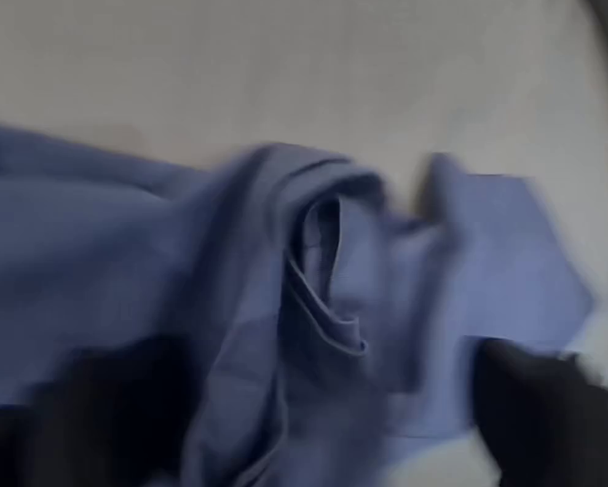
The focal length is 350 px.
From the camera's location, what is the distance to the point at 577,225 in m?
0.317

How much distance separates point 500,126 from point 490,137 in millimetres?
22

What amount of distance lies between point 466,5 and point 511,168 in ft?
0.489

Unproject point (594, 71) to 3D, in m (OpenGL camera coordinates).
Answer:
(0.592, 0.326, -0.480)

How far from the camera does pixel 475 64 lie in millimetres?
223

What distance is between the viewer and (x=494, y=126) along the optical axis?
228mm

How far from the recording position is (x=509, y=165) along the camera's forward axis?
9.36 inches

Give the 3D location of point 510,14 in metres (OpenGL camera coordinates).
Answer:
(0.225, 0.242, -0.277)

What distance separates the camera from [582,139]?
1.169 feet

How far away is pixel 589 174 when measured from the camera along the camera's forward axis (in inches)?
14.20

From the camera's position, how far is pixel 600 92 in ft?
1.553

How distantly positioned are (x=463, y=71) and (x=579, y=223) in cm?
25.3

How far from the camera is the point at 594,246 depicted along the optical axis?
354mm

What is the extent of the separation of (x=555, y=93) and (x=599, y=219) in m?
0.199

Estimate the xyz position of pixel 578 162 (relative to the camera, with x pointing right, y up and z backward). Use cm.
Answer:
(33.8, 8.7, -33.4)

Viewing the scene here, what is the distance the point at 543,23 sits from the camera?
336 mm

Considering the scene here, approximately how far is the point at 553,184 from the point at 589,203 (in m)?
0.142
